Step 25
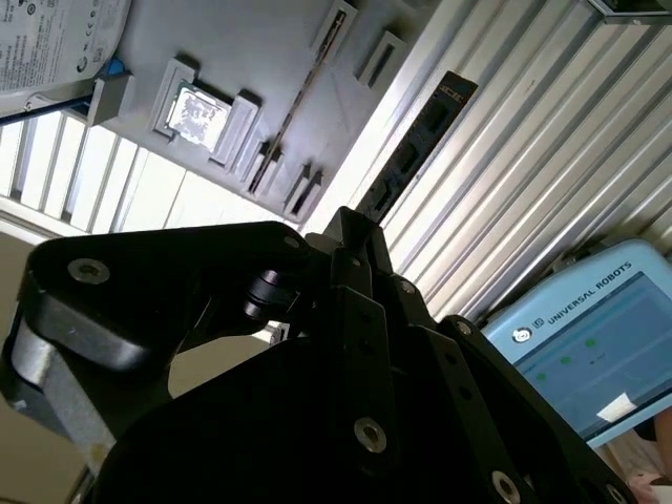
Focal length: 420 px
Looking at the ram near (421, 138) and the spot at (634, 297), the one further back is the spot at (634, 297).
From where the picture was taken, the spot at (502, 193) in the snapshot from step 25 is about 0.338 m away.
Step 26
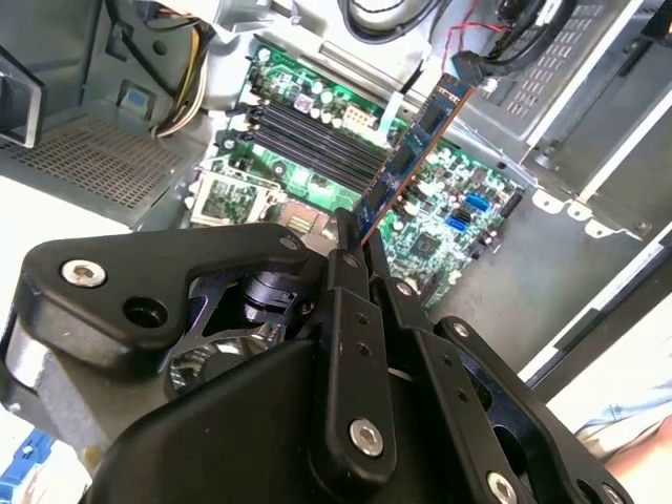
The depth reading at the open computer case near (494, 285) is 0.347 m.
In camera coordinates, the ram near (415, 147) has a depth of 0.139 m.
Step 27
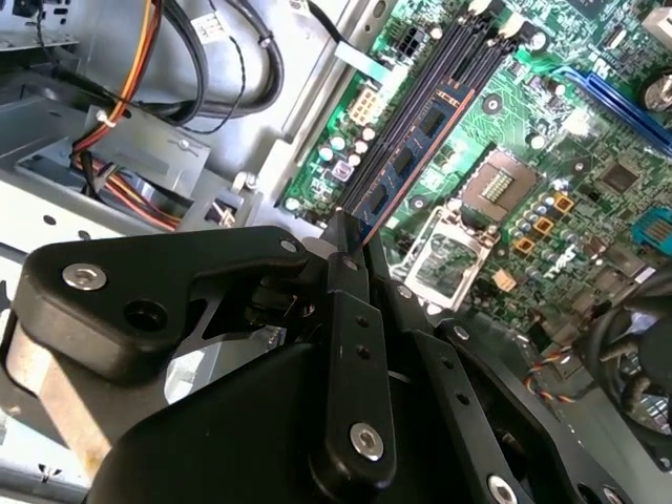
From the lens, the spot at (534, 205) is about 0.281 m away.
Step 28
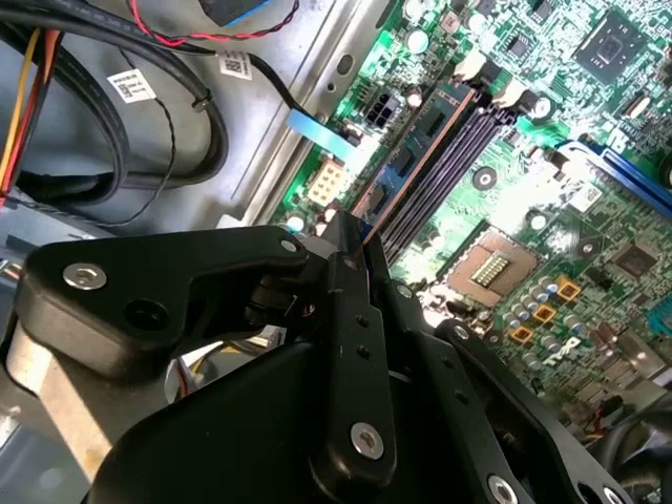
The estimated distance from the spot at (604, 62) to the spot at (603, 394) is 0.208 m.
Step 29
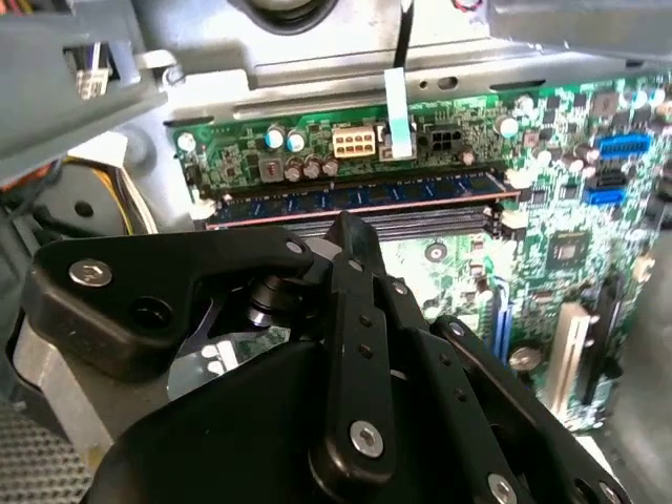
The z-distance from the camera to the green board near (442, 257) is 0.229 m.
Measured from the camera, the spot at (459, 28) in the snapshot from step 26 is 0.297 m away.
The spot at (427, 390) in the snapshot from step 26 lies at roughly 0.083 m from the camera.
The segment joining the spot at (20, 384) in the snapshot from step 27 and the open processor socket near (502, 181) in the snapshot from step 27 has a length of 0.270 m.
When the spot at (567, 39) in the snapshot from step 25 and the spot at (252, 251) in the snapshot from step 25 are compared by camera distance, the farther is the spot at (567, 39) in the snapshot from step 25.
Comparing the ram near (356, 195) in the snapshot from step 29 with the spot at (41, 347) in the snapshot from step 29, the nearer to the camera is the spot at (41, 347) in the snapshot from step 29.
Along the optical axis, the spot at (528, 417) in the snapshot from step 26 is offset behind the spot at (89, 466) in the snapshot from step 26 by 0.031 m.
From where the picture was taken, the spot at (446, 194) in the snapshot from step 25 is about 0.339 m away.
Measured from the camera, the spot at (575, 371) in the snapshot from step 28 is 0.273 m away.
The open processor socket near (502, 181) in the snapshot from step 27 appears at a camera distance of 0.273 m.
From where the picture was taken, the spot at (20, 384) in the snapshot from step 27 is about 0.071 m away.
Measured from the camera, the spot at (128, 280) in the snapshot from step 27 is 0.072 m away.
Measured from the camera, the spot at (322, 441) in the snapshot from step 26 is 0.061 m away.
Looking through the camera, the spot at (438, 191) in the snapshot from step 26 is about 0.350 m away.
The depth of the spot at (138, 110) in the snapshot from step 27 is 0.205 m.
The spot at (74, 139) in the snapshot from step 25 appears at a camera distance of 0.314 m.
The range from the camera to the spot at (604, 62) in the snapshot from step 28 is 0.179 m.
